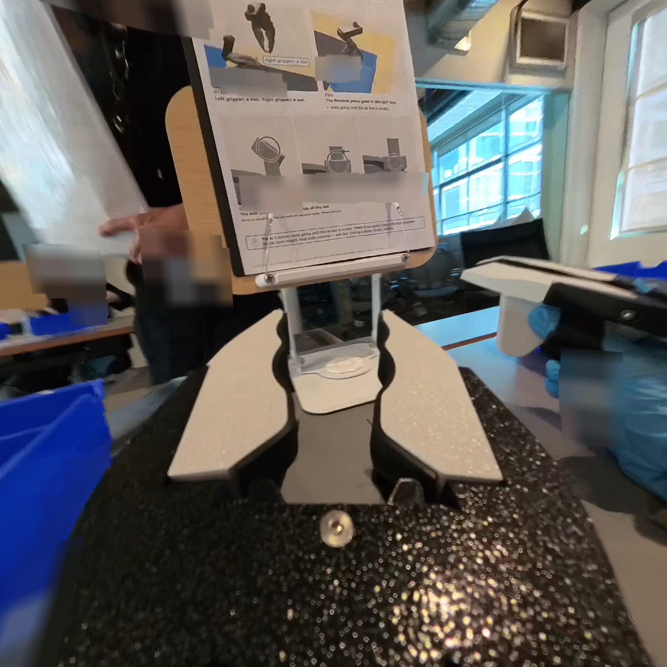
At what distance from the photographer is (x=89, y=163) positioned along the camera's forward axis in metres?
0.27

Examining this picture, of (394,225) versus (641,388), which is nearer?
(641,388)

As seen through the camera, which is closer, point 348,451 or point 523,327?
point 523,327

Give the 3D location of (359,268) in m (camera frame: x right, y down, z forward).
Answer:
(0.034, -0.087, 0.372)

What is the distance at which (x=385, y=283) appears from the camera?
10.639 feet

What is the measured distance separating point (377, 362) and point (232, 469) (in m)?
0.39

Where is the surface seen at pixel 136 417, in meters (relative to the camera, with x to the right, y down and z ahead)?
(-0.242, 0.103, 0.343)

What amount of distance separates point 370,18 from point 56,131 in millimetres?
395

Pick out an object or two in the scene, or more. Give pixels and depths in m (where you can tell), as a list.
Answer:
- clear sheet [61, 137]
- instruction sheet [317, 144]: 0.358 m

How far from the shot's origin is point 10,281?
1294mm

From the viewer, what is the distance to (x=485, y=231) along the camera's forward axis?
4.959 feet

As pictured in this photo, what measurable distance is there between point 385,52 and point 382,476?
515mm

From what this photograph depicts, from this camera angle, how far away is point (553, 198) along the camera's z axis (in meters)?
3.51

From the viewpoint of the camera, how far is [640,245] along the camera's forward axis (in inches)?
120.59

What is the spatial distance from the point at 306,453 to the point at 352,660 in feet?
0.77

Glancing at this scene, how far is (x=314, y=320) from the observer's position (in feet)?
13.83

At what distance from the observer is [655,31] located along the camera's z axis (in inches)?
107.83

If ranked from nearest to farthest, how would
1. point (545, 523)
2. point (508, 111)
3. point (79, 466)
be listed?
point (545, 523), point (79, 466), point (508, 111)
